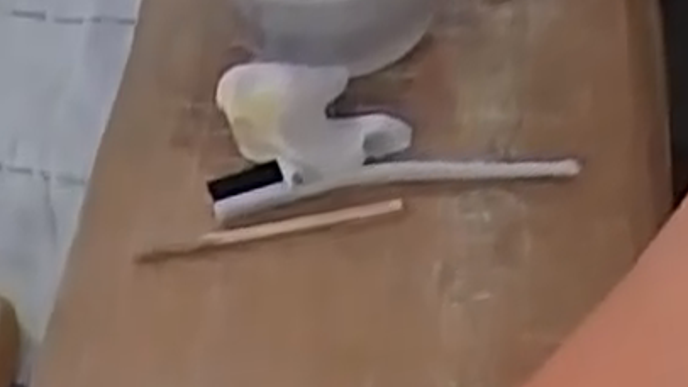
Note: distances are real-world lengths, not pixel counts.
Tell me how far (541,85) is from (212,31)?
0.171m

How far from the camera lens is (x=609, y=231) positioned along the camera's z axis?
0.599 m

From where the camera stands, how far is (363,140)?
61.8cm

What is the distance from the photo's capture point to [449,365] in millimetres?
558

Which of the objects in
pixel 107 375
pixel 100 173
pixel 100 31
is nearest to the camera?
pixel 107 375

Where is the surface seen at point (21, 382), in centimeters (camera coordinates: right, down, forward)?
(-15.1, 8.9, 60.1)

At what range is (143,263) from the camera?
0.589 metres

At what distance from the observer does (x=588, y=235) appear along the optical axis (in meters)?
0.596

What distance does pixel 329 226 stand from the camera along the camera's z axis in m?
0.601

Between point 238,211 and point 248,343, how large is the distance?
2.78 inches

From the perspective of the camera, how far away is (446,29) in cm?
67.9

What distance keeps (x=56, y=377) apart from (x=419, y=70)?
0.791 feet

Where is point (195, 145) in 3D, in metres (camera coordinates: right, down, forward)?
(-0.072, -0.024, 0.629)

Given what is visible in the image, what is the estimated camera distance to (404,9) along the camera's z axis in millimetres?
635

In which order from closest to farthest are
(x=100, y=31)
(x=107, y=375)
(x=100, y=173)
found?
(x=107, y=375) < (x=100, y=173) < (x=100, y=31)

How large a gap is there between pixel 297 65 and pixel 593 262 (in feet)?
0.552

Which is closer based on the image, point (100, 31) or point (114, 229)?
point (114, 229)

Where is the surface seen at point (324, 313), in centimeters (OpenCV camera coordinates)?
(-0.9, 5.2, 57.1)

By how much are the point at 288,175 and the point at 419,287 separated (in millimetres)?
81

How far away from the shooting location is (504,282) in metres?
0.581

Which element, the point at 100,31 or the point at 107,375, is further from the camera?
the point at 100,31

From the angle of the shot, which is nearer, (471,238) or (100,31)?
(471,238)

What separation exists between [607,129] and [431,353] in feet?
0.506
